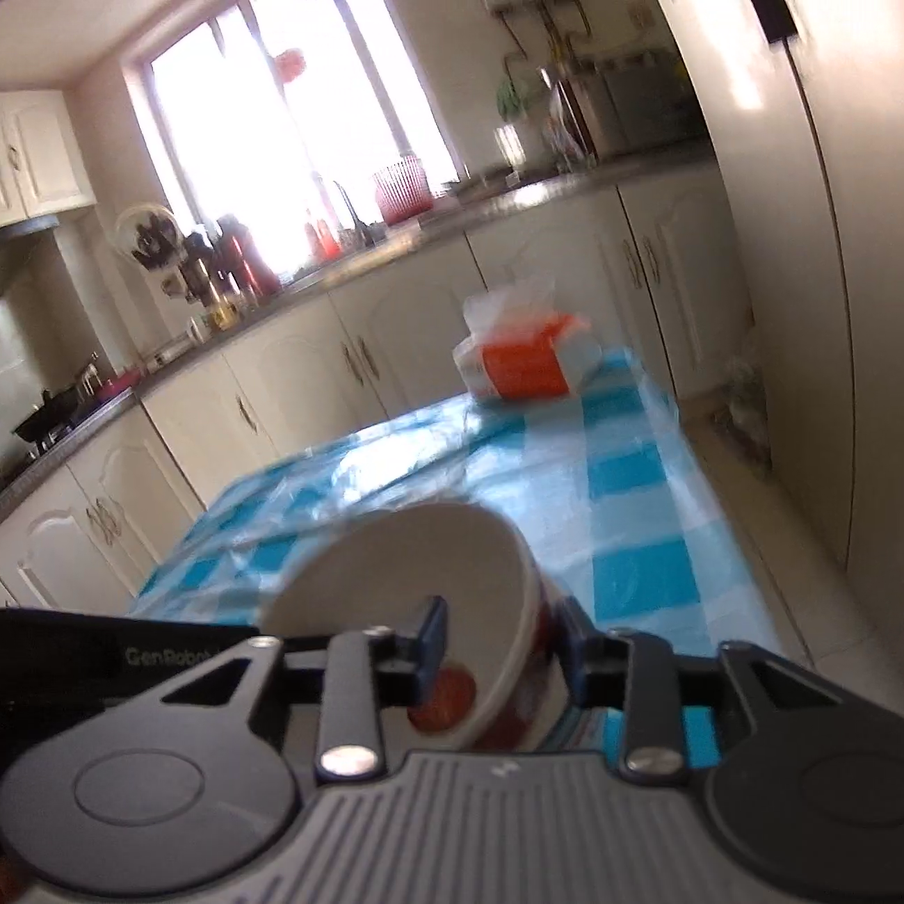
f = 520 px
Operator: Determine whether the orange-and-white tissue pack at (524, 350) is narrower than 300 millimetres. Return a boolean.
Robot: true
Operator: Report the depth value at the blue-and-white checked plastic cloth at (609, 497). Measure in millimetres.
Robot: Looks like 328 millimetres.
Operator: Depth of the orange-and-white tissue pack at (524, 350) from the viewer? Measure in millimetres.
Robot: Around 483 millimetres.
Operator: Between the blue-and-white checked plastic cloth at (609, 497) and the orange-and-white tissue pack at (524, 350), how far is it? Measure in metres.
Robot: Estimated: 0.21 metres.
